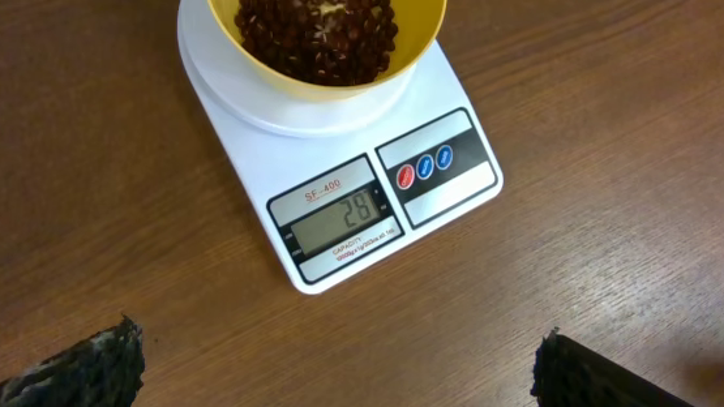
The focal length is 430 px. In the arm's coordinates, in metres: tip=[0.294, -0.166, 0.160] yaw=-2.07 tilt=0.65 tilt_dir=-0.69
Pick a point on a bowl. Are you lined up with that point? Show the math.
Bowl: pixel (416, 12)
Going straight down, the gripper lands at: (305, 306)
Error right in the picture: about 0.055 m
Error up in the picture: about 0.163 m
Picture right, in the arm's axes = (cos(yaw), sin(yaw)) = (cos(-2.07), sin(-2.07)) = (-0.479, -0.878)
Picture up, in the arm's axes = (-sin(yaw), cos(yaw)) = (0.878, -0.479)
Move = error right * picture right + error up * picture up = 0.055 * (-0.479, -0.878) + 0.163 * (0.878, -0.479) = (0.117, -0.126) m
Goal = tip + move = (0.294, -0.166) + (0.117, -0.126) = (0.411, -0.292) m
Length of the move = sqrt(0.117^2 + (-0.126)^2) = 0.172 m
Lined up (within 0.02 m)? 0.172 >= 0.02, so no
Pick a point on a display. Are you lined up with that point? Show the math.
Display: pixel (350, 214)
Going straight down, the gripper lands at: (305, 306)
Error right in the picture: about 0.024 m
Error up in the picture: about 0.055 m
Picture right, in the arm's axes = (cos(yaw), sin(yaw)) = (cos(-2.07), sin(-2.07)) = (-0.479, -0.878)
Picture up, in the arm's axes = (-sin(yaw), cos(yaw)) = (0.878, -0.479)
Move = error right * picture right + error up * picture up = 0.024 * (-0.479, -0.878) + 0.055 * (0.878, -0.479) = (0.037, -0.047) m
Goal = tip + move = (0.294, -0.166) + (0.037, -0.047) = (0.331, -0.213) m
Length of the move = sqrt(0.037^2 + (-0.047)^2) = 0.060 m
Lined up (within 0.02 m)? 0.060 >= 0.02, so no
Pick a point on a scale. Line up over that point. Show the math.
Scale: pixel (364, 168)
Going straight down, the gripper lands at: (305, 306)
Error right in the picture: about 0.033 m
Error up in the picture: about 0.083 m
Picture right, in the arm's axes = (cos(yaw), sin(yaw)) = (cos(-2.07), sin(-2.07)) = (-0.479, -0.878)
Picture up, in the arm's axes = (-sin(yaw), cos(yaw)) = (0.878, -0.479)
Move = error right * picture right + error up * picture up = 0.033 * (-0.479, -0.878) + 0.083 * (0.878, -0.479) = (0.057, -0.069) m
Goal = tip + move = (0.294, -0.166) + (0.057, -0.069) = (0.351, -0.235) m
Length of the move = sqrt(0.057^2 + (-0.069)^2) = 0.089 m
Lined up before moving (within 0.02 m)? 0.089 >= 0.02, so no
